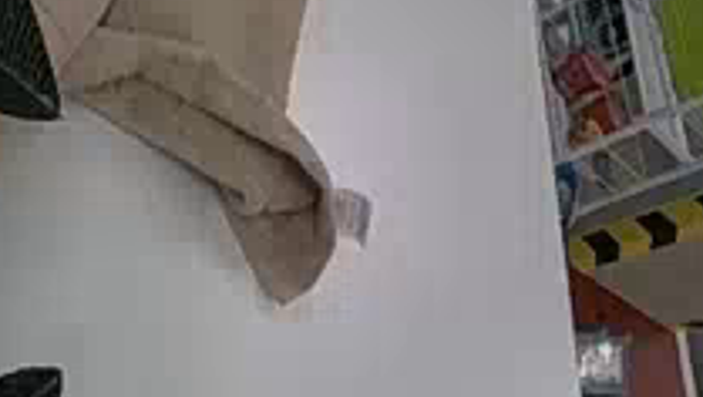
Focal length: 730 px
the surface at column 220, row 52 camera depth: 0.40 m
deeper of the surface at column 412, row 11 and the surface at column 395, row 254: the surface at column 412, row 11
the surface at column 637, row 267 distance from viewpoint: 2.53 m
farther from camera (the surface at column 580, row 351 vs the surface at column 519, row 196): the surface at column 580, row 351
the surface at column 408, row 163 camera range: 0.50 m
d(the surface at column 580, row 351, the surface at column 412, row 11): 1.76 m
